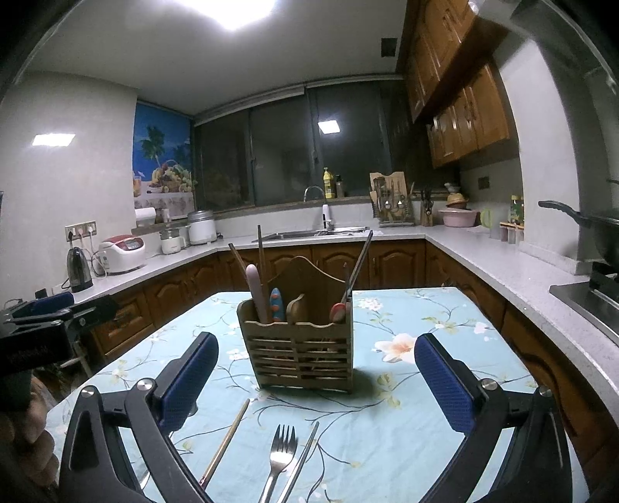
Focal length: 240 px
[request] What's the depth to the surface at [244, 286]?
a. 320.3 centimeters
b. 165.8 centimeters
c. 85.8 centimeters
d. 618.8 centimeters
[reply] b
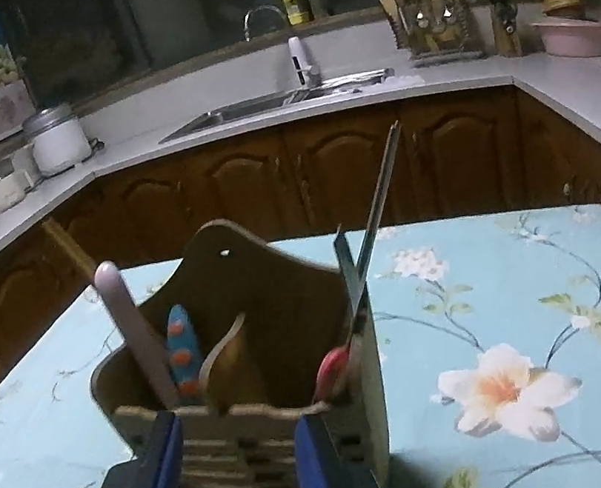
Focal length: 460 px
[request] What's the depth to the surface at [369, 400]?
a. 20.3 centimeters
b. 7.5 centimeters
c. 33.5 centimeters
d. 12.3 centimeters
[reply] a
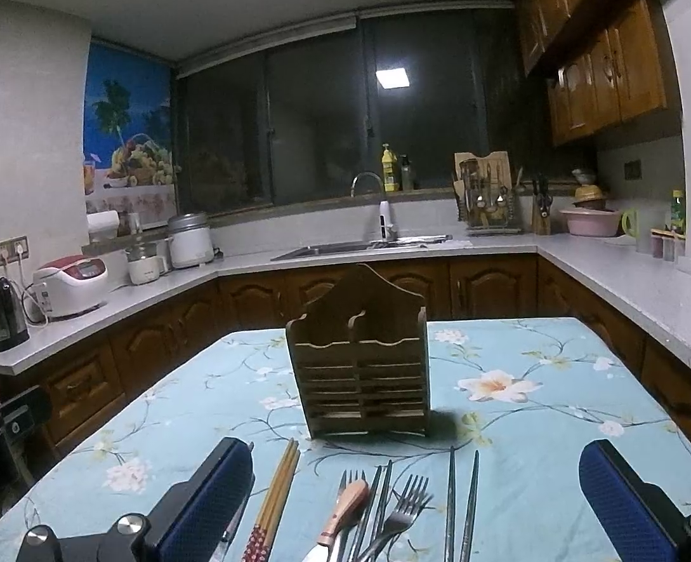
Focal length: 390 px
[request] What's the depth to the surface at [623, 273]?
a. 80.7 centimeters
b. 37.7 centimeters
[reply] a
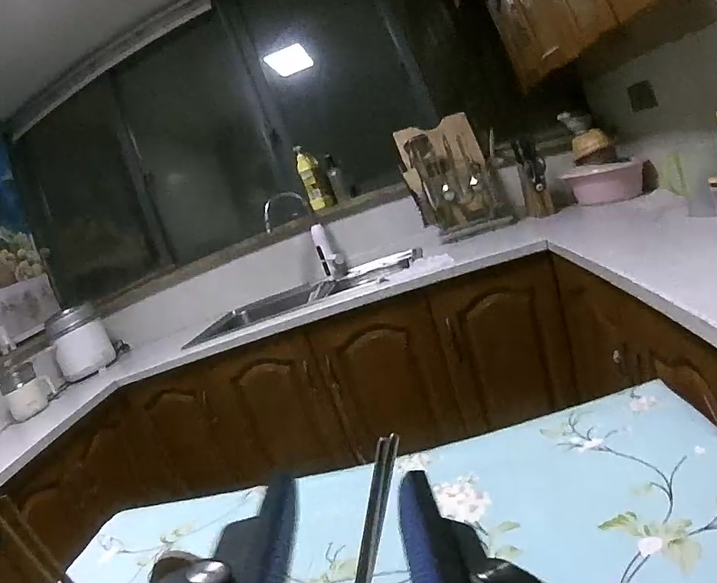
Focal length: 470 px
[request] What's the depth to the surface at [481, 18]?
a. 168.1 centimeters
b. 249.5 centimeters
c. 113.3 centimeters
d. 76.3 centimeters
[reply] a
